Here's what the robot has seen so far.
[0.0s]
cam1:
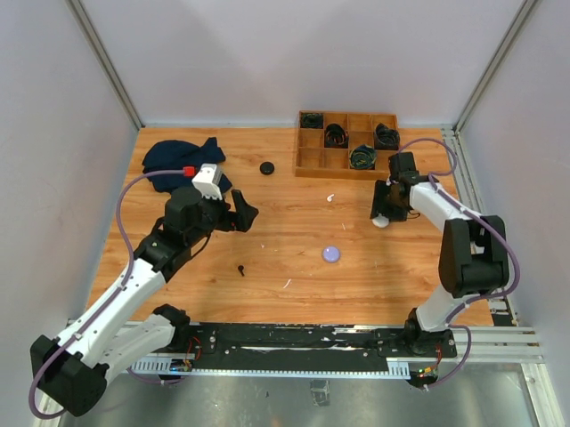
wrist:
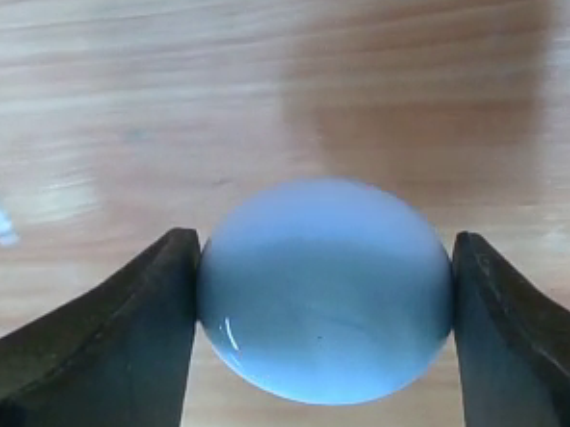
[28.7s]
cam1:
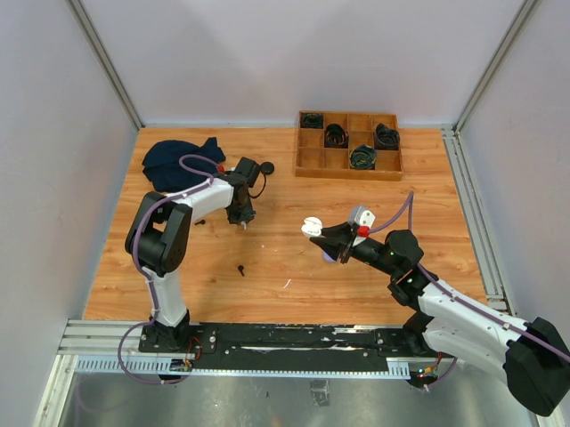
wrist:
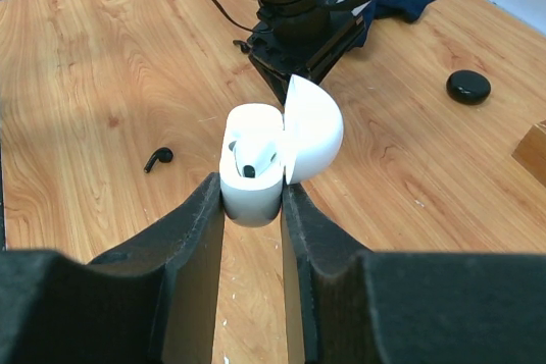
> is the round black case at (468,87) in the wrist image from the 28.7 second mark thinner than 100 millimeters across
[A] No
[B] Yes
[B]
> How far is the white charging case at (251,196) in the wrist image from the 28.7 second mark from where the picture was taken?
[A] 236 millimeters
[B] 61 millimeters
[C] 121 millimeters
[C]
